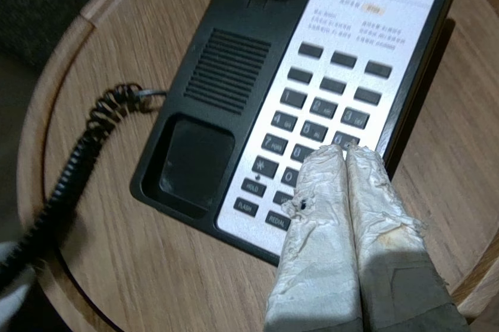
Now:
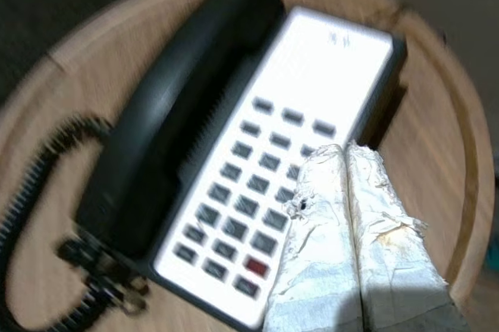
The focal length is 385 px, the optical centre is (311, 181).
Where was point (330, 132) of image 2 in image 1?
[385, 74]
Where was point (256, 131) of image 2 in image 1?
[307, 78]
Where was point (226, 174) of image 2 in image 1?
[280, 125]
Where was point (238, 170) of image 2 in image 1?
[293, 120]
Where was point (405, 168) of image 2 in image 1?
[460, 108]
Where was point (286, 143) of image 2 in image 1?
[340, 87]
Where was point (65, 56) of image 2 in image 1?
[96, 13]
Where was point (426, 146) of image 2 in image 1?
[480, 84]
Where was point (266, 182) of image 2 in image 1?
[325, 129]
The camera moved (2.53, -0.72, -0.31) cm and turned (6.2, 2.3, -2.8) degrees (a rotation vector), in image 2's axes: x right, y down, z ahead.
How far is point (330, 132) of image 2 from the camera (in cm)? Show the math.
In image 1: (385, 74)
Lens distortion: small
With the camera's turn undone = (385, 74) rotated by (-6.2, -2.3, 2.8) degrees = (372, 122)
Parallax in x = 372 - 330 = 42 px
Pixels from centre = 372 - 311 = 61 px
Depth = (focal length * move right - pixels from centre * move ahead) / parallax = (385 * 2.53 - 61 * (-0.31)) / 42 = (974.05 - (-18.91)) / 42 = 992.96 / 42 = 23.6 cm
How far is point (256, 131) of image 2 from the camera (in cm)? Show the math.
In image 1: (307, 78)
Lens distortion: small
With the camera's turn undone = (307, 78) rotated by (-6.2, -2.3, 2.8) degrees = (296, 121)
Parallax in x = 296 - 256 = 40 px
Pixels from centre = 296 - 311 = -15 px
Depth = (focal length * move right - pixels from centre * move ahead) / parallax = (385 * 2.53 - (-15) * (-0.31)) / 40 = (974.05 - 4.65) / 40 = 969.4 / 40 = 24.2 cm
